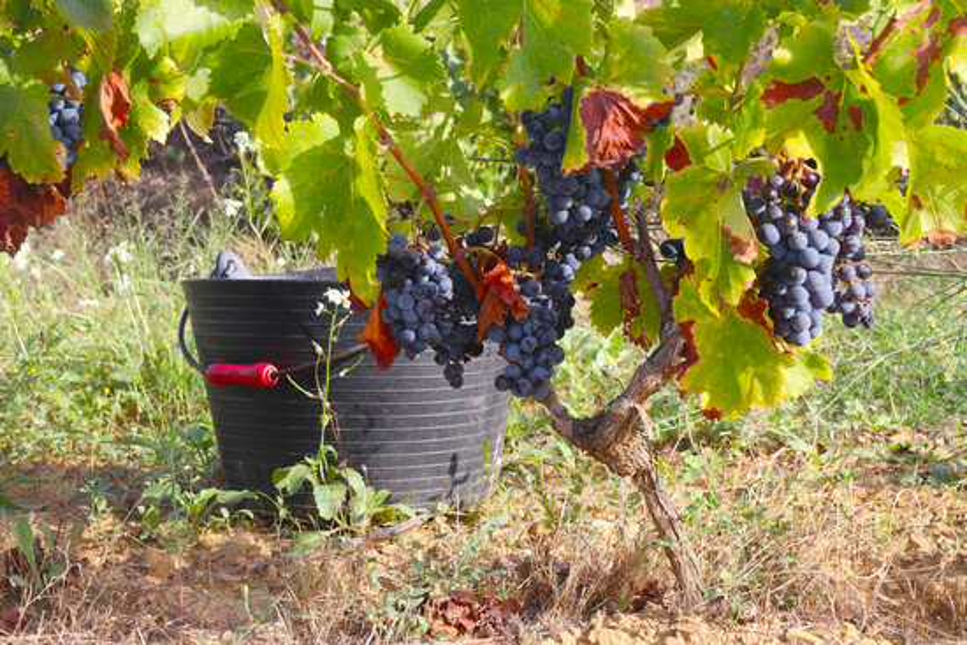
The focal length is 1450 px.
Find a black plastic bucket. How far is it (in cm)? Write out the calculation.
Pixel: (364, 398)
Edges: (192, 327), (498, 468)
Span in pixels = √((498 − 192)² + (468 − 327)²) = 337 px
Actual span ≈ 37.5 cm
Depth = focal length × actual span / span in pixels = 1450 × 37.5 / 337 = 161.4 cm
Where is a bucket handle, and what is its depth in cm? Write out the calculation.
Pixel: (255, 368)
Edges: (185, 359), (363, 352)
Span in pixels = √((363 − 185)² + (359 − 352)²) = 178 px
Actual span ≈ 19.3 cm
Depth = focal length × actual span / span in pixels = 1450 × 19.3 / 178 = 157.2 cm
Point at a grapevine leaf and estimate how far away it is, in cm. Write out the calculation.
Pixel: (830, 116)
Edges: (792, 41), (869, 190)
Span in pixels = √((869 − 792)² + (190 − 41)²) = 168 px
Actual span ≈ 11.6 cm
Depth = focal length × actual span / span in pixels = 1450 × 11.6 / 168 = 100.1 cm
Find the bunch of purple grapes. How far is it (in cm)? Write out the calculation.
Pixel: (567, 192)
Edges: (544, 109), (586, 260)
Span in pixels = √((586 − 544)² + (260 − 109)²) = 157 px
Actual span ≈ 12.0 cm
Depth = focal length × actual span / span in pixels = 1450 × 12.0 / 157 = 110.8 cm
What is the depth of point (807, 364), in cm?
115.1
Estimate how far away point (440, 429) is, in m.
1.628
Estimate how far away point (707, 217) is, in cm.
105.0
